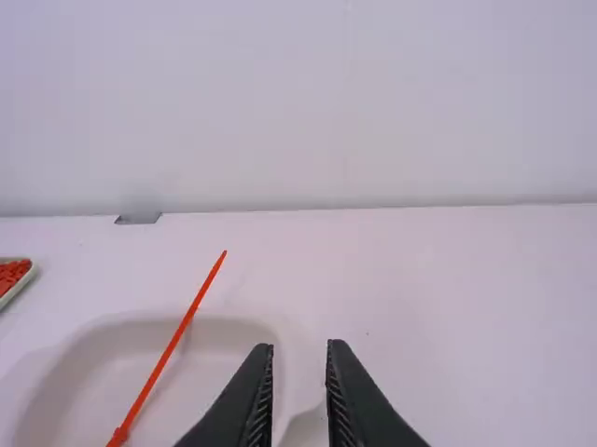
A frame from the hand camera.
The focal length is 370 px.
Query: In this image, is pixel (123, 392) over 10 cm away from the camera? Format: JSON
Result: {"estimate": true}
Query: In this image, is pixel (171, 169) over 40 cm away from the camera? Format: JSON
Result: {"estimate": true}
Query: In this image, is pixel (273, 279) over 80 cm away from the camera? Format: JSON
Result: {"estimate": false}
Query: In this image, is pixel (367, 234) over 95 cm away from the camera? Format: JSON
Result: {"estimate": false}
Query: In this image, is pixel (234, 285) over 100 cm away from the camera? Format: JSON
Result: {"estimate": false}
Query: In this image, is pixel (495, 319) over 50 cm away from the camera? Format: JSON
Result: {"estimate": false}
